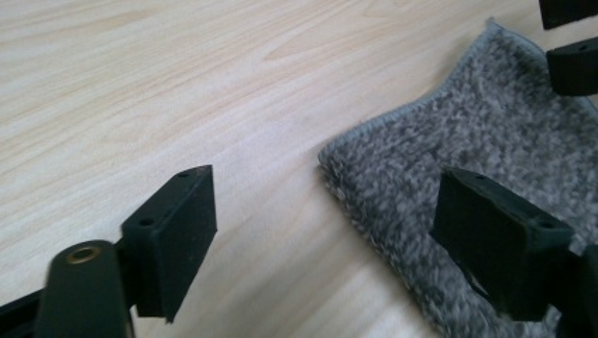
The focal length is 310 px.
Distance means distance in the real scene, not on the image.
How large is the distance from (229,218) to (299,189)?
0.032 meters

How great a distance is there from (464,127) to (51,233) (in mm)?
179

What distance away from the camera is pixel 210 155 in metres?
0.133

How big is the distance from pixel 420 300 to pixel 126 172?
0.128 meters

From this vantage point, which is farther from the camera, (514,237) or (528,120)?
(528,120)

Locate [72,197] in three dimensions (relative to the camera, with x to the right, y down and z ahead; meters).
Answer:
(-0.087, 0.011, 0.117)

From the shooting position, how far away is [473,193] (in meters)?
0.079

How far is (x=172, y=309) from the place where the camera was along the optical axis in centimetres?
6.9

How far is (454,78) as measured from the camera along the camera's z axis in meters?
0.162

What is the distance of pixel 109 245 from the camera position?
0.065 m

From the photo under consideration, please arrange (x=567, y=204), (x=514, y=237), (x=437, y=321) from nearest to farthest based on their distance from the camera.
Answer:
(x=514, y=237), (x=437, y=321), (x=567, y=204)

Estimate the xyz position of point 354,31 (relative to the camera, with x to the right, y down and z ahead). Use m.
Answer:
(0.033, -0.080, 0.178)

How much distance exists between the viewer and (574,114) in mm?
155

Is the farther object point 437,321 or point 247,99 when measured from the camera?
point 247,99

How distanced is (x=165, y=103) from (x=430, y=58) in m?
0.149

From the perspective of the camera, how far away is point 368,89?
16.2 centimetres

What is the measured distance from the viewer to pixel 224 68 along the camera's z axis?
0.153 m

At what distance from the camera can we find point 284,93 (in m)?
0.152

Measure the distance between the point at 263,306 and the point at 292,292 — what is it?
0.47 inches

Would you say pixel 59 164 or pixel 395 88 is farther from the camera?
pixel 395 88

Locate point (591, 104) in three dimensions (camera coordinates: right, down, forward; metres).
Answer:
(0.150, -0.032, 0.155)

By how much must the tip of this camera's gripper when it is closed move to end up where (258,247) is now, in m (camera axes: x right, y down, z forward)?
(-0.026, 0.024, 0.008)

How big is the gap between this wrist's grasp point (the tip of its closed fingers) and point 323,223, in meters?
0.023

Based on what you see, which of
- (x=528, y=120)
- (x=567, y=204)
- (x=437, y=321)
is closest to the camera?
(x=437, y=321)

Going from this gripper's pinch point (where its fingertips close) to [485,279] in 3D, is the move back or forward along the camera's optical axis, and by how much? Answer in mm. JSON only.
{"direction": "back", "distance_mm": 39}

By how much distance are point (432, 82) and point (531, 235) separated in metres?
0.129

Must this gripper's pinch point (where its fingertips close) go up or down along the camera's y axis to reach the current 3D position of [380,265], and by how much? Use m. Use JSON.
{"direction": "down", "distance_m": 0.033}
